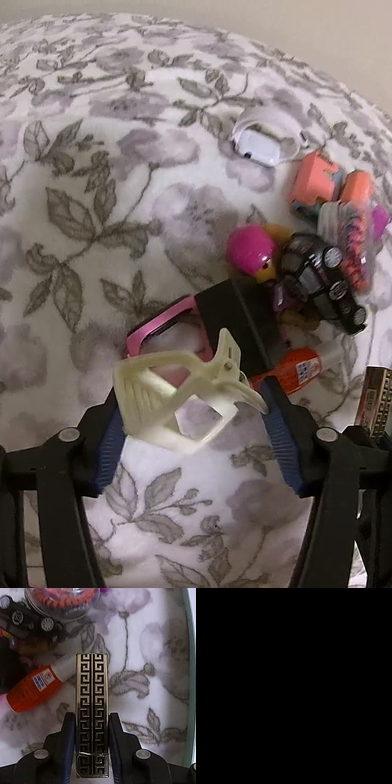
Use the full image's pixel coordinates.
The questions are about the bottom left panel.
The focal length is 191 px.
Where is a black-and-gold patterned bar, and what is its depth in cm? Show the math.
Position in the image: (92, 704)
Endpoints: (76, 715), (107, 715)
Apparent span = 107 - 76 = 31 px
Actual span ≈ 1.9 cm
Distance = focal length × actual span / apparent span = 191 × 1.9 / 31 = 11.7 cm
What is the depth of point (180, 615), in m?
0.165
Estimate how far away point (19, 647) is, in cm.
16.9
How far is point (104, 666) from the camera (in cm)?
12.0
